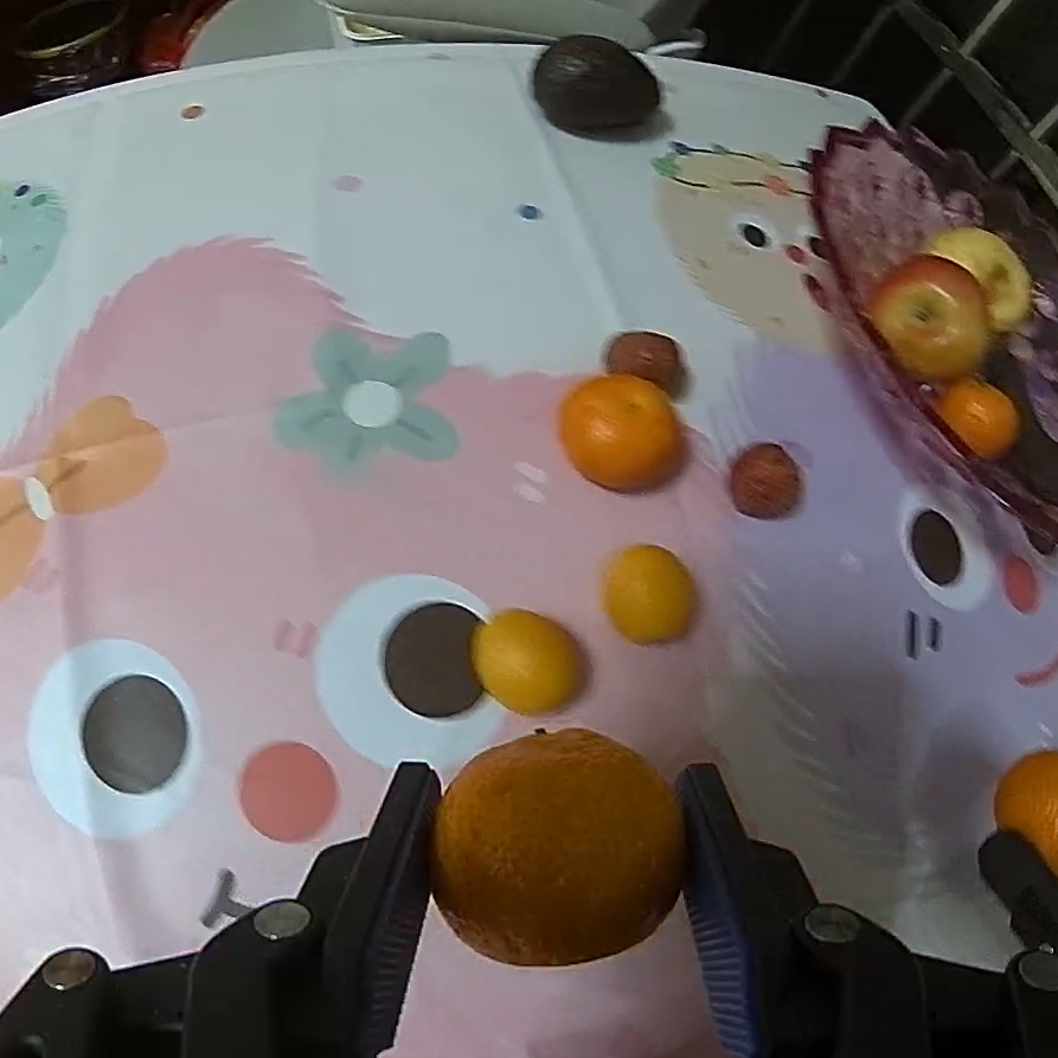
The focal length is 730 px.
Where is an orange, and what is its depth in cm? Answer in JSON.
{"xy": [559, 848], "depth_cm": 9.3}
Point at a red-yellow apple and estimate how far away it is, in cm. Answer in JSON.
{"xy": [928, 309], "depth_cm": 30.6}
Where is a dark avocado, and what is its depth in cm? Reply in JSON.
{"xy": [592, 84], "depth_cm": 31.1}
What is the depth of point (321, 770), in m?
0.234
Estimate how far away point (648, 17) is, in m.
0.450
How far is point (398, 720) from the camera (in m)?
0.245
